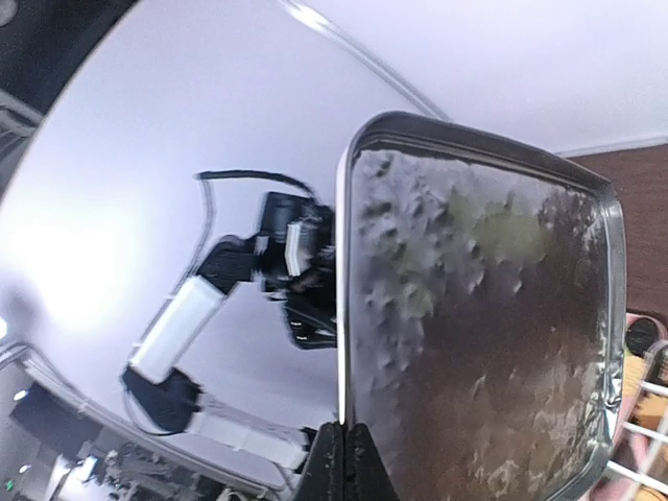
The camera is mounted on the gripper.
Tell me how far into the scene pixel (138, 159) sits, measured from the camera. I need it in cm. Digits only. 62.0
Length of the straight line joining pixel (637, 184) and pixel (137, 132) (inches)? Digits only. 36.0
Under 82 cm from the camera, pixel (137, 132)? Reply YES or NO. YES
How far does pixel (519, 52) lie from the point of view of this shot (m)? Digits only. 0.490
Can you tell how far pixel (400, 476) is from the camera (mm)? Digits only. 95
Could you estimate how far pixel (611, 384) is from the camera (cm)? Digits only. 14.4
